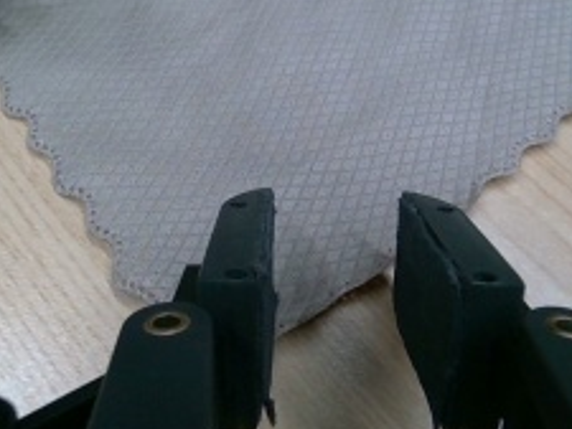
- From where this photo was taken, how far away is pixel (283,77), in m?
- It's 0.14 m away.
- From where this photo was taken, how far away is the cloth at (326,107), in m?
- It's 0.13 m away.
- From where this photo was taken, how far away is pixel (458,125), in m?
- It's 0.13 m away.
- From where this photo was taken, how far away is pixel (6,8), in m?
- It's 0.15 m away.
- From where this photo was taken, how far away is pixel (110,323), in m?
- It's 0.11 m away.
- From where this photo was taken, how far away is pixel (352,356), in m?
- It's 0.11 m away.
